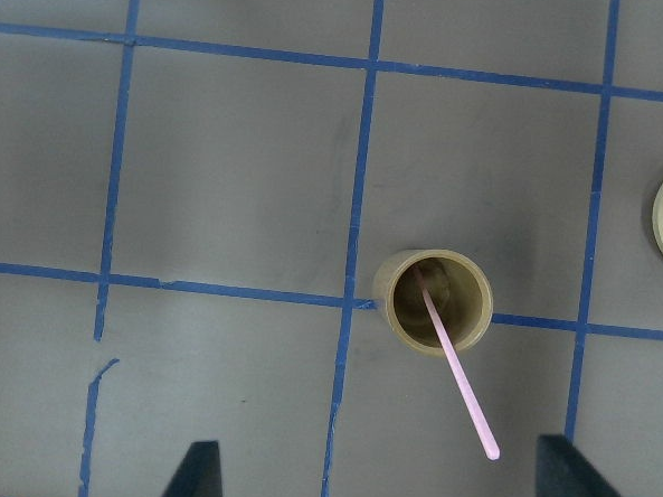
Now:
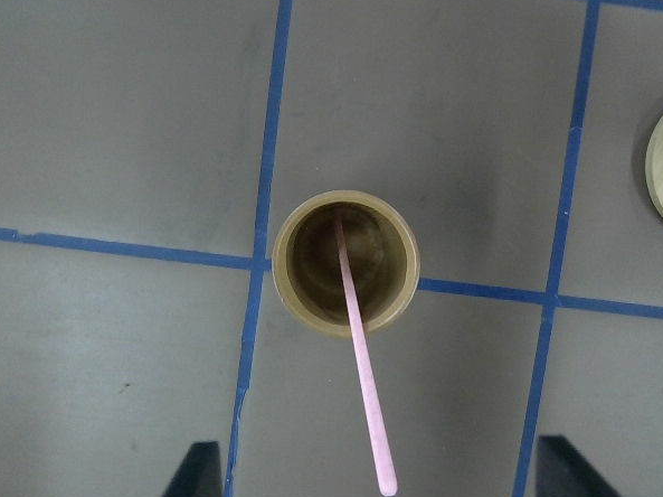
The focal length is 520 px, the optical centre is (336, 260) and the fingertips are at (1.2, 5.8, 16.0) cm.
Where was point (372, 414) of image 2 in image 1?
[474, 406]
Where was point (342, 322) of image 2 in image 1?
[434, 345]
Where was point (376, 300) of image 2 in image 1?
[453, 329]
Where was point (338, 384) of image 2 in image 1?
[413, 398]
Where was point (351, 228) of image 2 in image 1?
[425, 274]
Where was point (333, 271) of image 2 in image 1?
[411, 307]
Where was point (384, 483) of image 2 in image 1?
[490, 450]
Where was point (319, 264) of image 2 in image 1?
[398, 301]
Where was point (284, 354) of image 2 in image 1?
[369, 374]
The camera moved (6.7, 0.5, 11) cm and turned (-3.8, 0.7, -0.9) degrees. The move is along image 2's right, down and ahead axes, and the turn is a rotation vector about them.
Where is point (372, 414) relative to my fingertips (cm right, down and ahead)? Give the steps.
Same point in image 1: (474, 406)
Lens distortion: small
Corrected for the turn = (474, 406) rotated by (3.8, -0.7, 0.9) degrees = (463, 371)
Shift in x = 463 − 372 = 91 px
Pixels from centre = 463 − 336 = 127 px
Depth = (focal length × move right − pixels from centre × move ahead) ÷ shift = (520 × 6.7 − 127 × 11) ÷ 91 = (3484 − 1397) ÷ 91 = 2087 ÷ 91 = 22.9 cm
Right of the camera = (x − centre x) × depth ÷ focal length = (372 − 336) × 22.9 ÷ 520 = 1.6 cm
Down from the camera = (y − centre y) × depth ÷ focal length = (414 − 260) × 22.9 ÷ 520 = 6.8 cm
Offset = (right, down, depth) − fingertips = (1.6, 6.8, 22.9) − (1.2, 5.8, 16.0) = (0.4, 1.0, 6.9) cm
Would the fingertips close on that exact spot? no
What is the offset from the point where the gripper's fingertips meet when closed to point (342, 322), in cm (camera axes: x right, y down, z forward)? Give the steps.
Same point in image 1: (434, 345)
Lens distortion: small
Corrected for the turn = (434, 345) rotated by (3.8, -0.7, 0.9) degrees = (426, 311)
Shift in x = 426 − 342 = 84 px
Pixels from centre = 426 − 336 = 90 px
Depth = (focal length × move right − pixels from centre × move ahead) ÷ shift = (520 × 6.7 − 90 × 11) ÷ 84 = (3484 − 990) ÷ 84 = 2494 ÷ 84 = 29.7 cm
Right of the camera = (x − centre x) × depth ÷ focal length = (342 − 336) × 29.7 ÷ 520 = 0.3 cm
Down from the camera = (y − centre y) × depth ÷ focal length = (322 − 260) × 29.7 ÷ 520 = 3.5 cm
Offset = (right, down, depth) − fingertips = (0.3, 3.5, 29.7) − (1.2, 5.8, 16.0) = (-0.9, -2.3, 13.7) cm
Would the fingertips close on that exact spot? no
